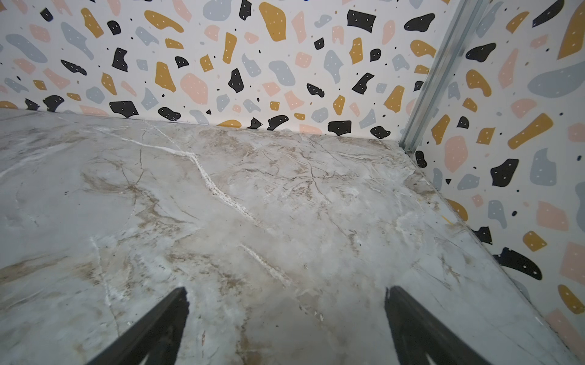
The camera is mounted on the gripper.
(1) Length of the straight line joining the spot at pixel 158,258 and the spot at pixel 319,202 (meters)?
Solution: 0.200 meters
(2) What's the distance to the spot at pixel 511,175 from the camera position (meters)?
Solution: 0.291 meters
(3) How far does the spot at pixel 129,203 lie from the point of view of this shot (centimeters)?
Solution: 26.2 centimeters
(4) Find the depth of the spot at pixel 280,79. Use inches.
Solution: 17.1 inches
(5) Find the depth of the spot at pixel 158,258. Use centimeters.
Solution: 21.0 centimeters
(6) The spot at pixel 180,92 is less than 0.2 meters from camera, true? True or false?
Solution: false
